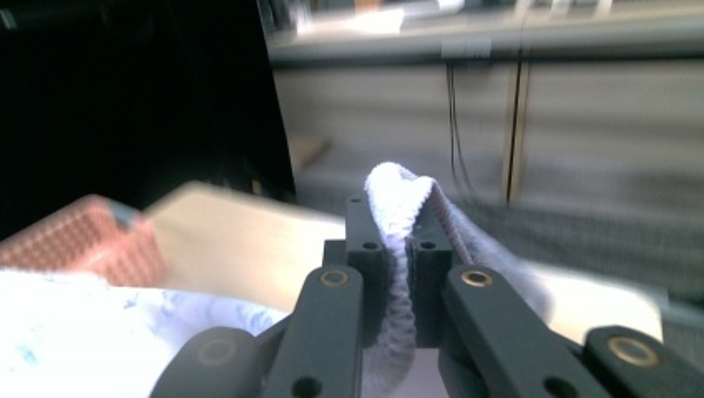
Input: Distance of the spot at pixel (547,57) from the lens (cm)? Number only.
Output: 112
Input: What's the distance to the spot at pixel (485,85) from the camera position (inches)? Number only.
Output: 51
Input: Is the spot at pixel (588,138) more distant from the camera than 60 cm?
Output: Yes.
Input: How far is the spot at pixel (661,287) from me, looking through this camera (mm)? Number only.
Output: 1117
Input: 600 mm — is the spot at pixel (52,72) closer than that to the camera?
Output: No.
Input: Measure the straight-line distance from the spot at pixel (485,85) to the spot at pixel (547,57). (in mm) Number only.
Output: 222
